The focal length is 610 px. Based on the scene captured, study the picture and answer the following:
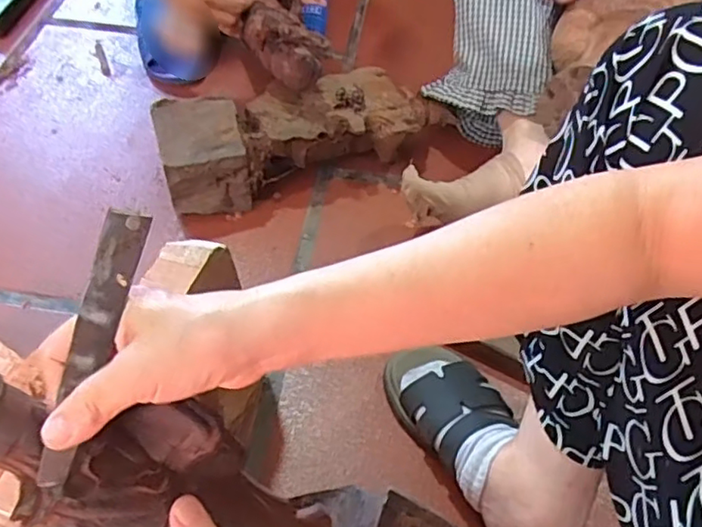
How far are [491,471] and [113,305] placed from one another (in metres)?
0.345

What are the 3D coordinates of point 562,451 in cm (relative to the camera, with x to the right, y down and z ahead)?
(15.6, 13.9, 44.8)

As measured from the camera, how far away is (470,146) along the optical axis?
856 mm

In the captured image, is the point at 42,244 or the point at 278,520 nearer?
the point at 278,520

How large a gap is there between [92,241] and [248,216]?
19.2 centimetres

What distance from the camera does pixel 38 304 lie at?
0.690 m

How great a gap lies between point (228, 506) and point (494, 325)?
192mm

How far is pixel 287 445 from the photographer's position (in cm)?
60.3

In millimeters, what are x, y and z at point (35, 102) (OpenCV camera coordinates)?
(-458, -234, 880)

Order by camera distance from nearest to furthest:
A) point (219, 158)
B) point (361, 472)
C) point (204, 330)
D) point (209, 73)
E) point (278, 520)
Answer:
point (204, 330), point (278, 520), point (361, 472), point (219, 158), point (209, 73)

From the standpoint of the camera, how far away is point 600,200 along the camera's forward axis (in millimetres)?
300

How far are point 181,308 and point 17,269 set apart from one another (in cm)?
53.0

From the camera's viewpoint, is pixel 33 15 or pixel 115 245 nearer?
pixel 115 245

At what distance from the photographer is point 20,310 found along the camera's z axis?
68.6 centimetres

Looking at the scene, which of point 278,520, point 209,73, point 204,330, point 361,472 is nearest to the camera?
point 204,330

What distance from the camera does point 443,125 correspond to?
0.833 meters

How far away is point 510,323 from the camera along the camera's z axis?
1.029 feet

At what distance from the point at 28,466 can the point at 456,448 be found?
1.154 ft

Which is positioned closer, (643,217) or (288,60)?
(643,217)

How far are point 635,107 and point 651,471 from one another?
0.715 feet

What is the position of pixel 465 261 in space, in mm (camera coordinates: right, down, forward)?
(56, -1, 298)

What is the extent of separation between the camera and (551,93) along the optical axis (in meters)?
0.666

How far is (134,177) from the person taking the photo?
2.650ft
